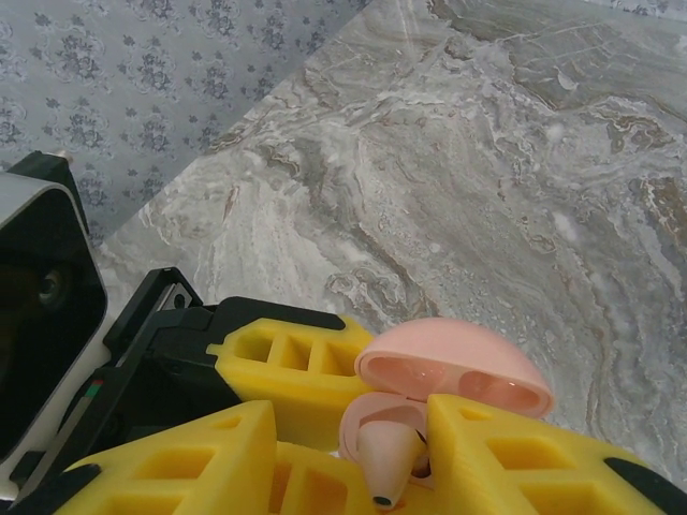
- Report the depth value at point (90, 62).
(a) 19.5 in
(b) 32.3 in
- (a)
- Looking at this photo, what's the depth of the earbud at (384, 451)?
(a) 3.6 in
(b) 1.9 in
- (a)
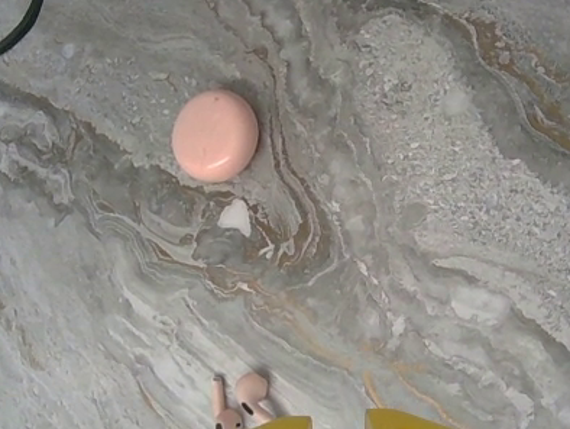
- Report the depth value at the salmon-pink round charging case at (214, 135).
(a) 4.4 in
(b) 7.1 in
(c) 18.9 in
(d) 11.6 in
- (d)
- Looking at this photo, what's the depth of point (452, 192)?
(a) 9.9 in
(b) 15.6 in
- (a)
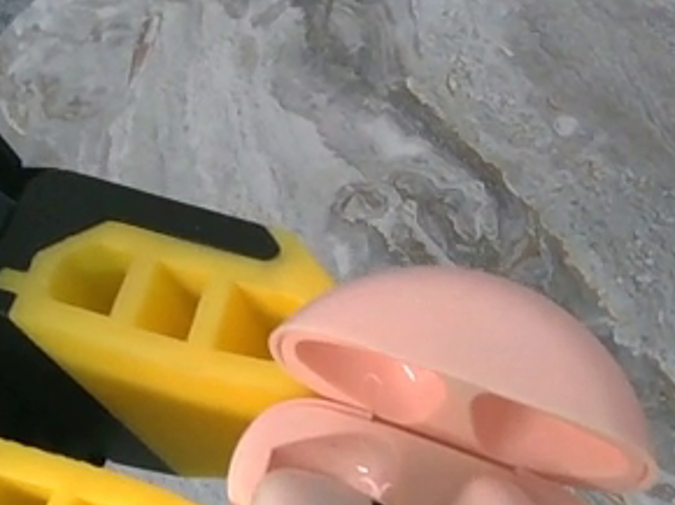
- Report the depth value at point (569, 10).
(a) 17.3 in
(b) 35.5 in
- (a)
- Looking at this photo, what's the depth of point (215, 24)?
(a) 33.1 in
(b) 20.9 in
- (b)
